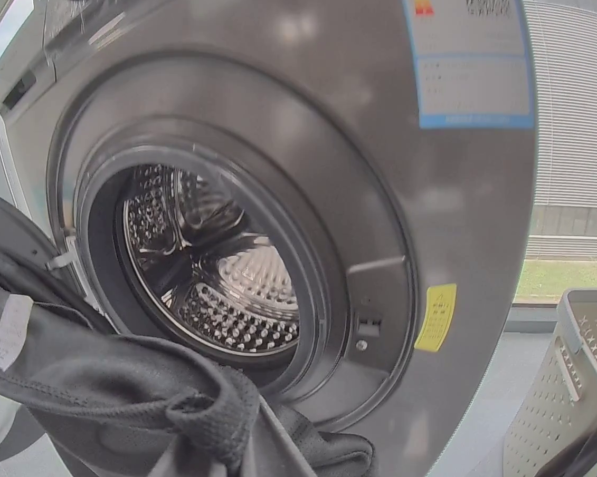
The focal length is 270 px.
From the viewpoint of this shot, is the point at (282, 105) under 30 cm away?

Yes

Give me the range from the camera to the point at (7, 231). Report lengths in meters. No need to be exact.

0.21 m

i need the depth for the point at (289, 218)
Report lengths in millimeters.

194 mm

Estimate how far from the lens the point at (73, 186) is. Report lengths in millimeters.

248 mm

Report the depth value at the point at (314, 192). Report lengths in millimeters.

183 mm

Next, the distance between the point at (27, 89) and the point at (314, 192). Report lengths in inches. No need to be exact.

14 in

